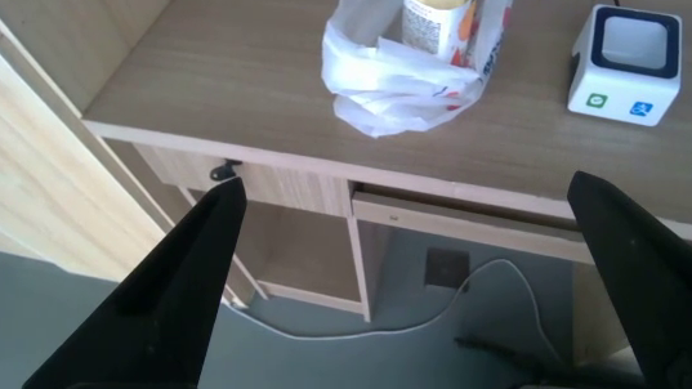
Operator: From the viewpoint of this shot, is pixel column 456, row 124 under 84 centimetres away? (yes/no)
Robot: yes
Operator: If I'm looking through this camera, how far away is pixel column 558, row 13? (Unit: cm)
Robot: approx. 58.2 centimetres
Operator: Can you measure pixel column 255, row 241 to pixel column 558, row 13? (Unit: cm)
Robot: approx. 73.5 centimetres
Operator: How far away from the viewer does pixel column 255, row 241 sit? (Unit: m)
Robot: approx. 0.978 metres
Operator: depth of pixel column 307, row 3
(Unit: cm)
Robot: approx. 62.7 centimetres
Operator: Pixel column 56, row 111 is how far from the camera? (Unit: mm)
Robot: approx. 502 millimetres
